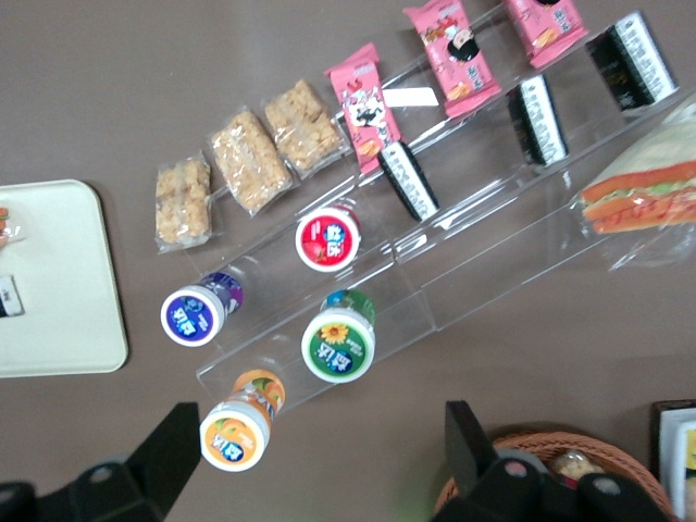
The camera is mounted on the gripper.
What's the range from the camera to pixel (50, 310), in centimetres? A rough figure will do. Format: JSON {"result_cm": 58}
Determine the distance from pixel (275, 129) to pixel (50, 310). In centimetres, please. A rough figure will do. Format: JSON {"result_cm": 41}
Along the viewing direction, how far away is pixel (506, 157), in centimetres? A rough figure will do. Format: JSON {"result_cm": 50}
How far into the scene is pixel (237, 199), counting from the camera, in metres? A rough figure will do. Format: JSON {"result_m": 0.49}
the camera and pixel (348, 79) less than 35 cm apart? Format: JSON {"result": false}
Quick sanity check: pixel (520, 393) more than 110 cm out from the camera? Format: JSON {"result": false}
